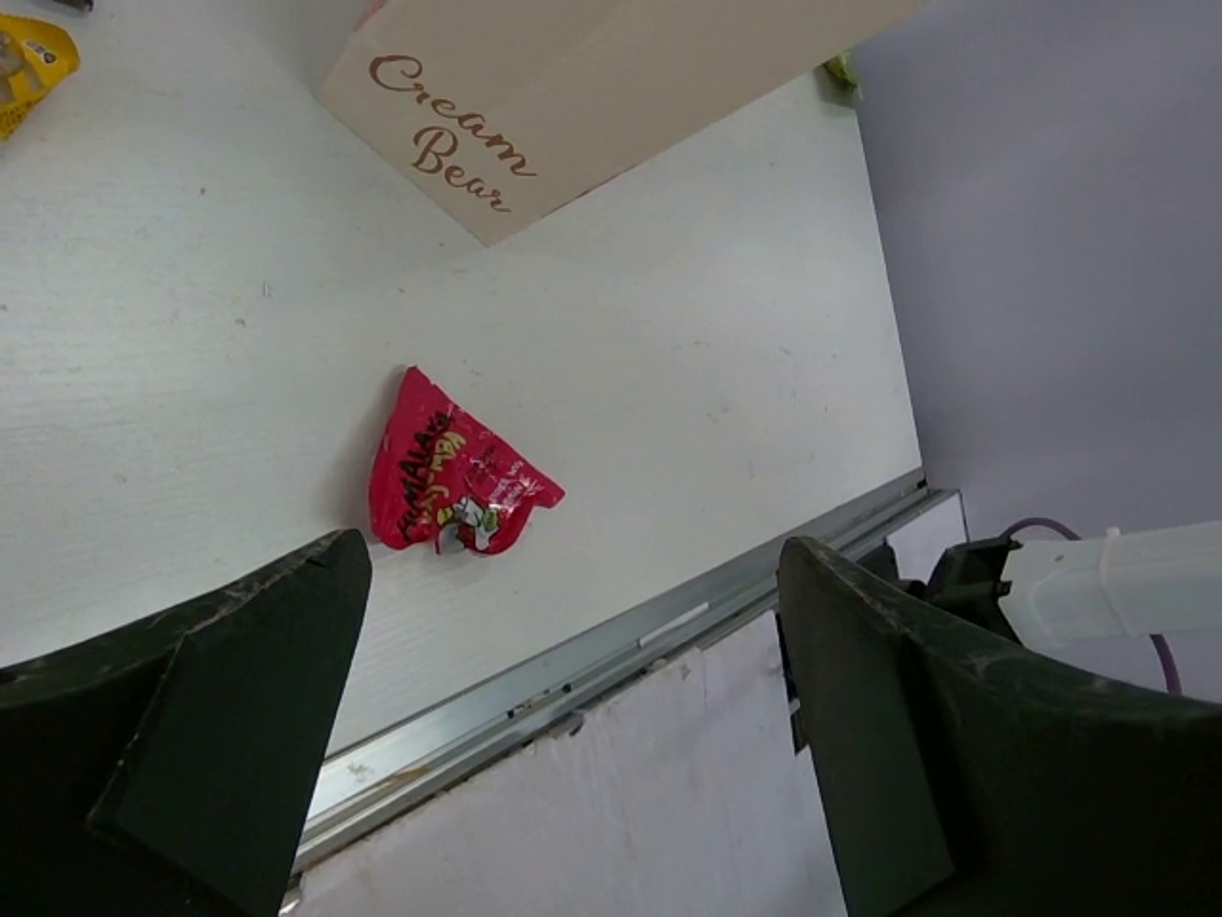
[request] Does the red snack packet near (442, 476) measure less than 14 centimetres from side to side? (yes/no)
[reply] yes
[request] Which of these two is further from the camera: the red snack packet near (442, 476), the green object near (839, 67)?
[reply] green object
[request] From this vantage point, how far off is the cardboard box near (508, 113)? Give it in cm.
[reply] 31.5
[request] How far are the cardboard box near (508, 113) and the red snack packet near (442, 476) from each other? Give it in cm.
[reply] 16.2
